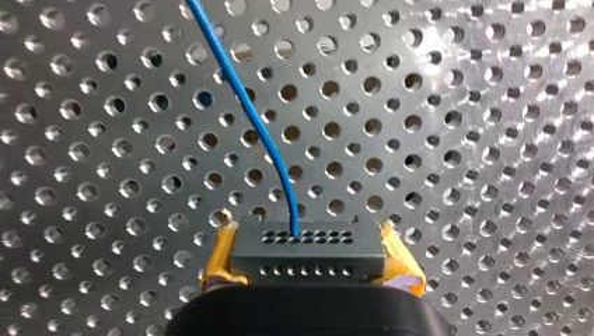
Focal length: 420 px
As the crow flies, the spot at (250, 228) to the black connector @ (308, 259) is 0.8 inches.
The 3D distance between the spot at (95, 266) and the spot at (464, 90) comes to 8.0 inches.
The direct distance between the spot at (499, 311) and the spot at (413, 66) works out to 5.8 inches.
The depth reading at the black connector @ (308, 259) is 4.3 inches.
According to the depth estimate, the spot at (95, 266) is 8.4 inches from the camera.
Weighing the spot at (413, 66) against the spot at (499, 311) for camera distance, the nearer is the spot at (413, 66).
